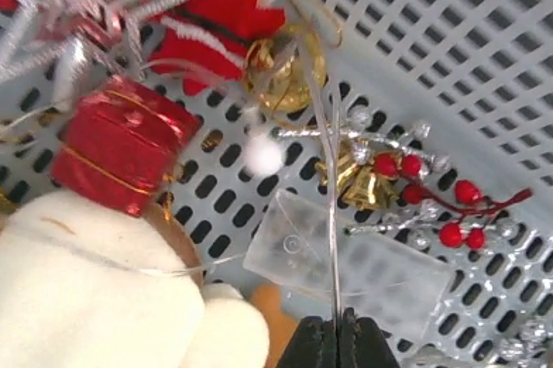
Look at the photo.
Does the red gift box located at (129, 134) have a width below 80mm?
Yes
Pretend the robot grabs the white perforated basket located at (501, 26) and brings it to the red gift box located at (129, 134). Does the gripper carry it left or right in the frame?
left
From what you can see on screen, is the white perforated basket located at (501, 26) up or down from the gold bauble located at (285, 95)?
up
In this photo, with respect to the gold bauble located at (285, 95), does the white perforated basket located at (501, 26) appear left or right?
right
